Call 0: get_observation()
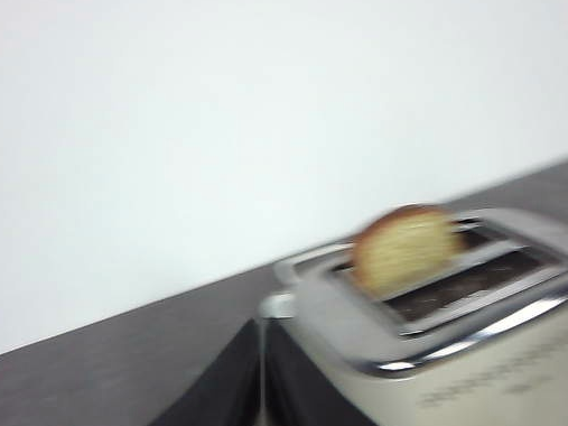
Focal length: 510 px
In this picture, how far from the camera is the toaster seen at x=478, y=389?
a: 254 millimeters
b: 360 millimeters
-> b
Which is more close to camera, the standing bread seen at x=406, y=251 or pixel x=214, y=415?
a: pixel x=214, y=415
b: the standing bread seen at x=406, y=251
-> a
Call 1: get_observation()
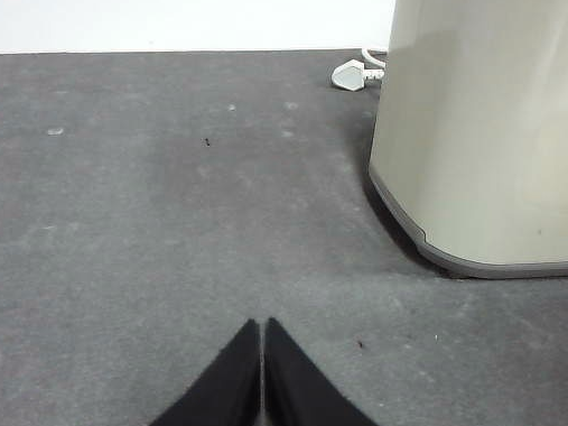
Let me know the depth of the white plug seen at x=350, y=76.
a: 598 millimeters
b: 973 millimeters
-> a
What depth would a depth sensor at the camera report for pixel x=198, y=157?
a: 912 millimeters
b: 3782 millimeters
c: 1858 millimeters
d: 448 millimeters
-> d
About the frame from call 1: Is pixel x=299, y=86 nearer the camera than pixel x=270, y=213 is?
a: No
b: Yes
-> a
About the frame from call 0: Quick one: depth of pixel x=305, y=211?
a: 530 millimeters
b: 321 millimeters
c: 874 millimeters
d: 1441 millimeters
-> c
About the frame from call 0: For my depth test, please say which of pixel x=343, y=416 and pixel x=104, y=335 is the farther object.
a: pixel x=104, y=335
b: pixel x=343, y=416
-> a
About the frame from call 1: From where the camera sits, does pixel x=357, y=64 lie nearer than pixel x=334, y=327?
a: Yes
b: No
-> b
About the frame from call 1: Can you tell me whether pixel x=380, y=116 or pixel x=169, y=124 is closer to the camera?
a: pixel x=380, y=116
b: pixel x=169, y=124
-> a
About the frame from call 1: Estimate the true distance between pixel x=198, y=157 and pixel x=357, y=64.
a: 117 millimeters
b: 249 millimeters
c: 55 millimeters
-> b
